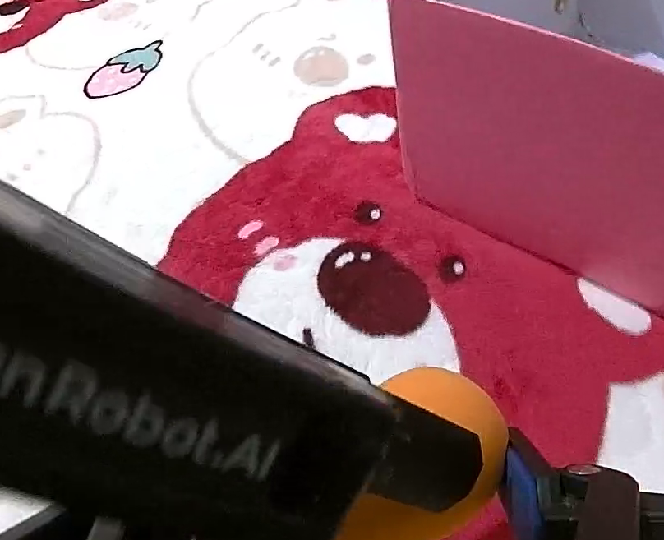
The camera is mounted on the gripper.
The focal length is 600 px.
From where the camera sits, does the point at (x=484, y=299) lie nearer than the point at (x=587, y=399)? Answer in JSON.

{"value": false}

From where the camera sits, does the point at (x=301, y=148) lie nearer than the orange toy at (x=456, y=403)? Answer in JSON.

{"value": false}

From where the camera sits, does the point at (x=430, y=295) lie nearer than the point at (x=57, y=48)? Answer in JSON.

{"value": true}

depth from camera for the point at (x=579, y=206)
(in metres) Roughly is fine. Answer in JSON.

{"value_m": 0.22}

At what distance from the camera does the point at (x=428, y=280) appear in metres? Roughly is fine. Answer in JSON.

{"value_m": 0.25}

